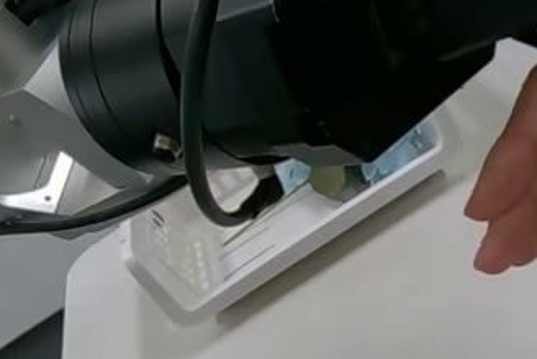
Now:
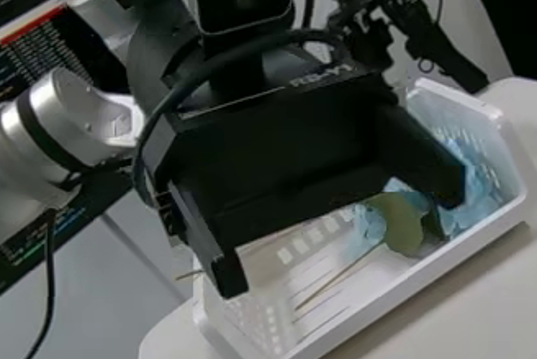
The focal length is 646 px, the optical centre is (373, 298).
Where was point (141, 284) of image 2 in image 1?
hidden
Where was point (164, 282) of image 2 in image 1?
hidden
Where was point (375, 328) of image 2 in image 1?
[298, 267]
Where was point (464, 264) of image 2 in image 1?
[383, 209]
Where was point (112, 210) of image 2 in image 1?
hidden
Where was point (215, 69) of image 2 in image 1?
moved
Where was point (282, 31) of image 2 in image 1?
moved
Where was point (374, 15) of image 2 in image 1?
out of view
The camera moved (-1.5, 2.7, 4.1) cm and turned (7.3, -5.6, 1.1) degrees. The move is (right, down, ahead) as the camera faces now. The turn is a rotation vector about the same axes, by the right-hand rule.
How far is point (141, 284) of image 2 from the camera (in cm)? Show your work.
Match in image 1: hidden, so can't triangulate
Depth by eye ≈ 252.5 cm
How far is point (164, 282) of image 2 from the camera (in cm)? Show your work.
Match in image 1: hidden, so can't triangulate
Depth by eye ≈ 253.1 cm
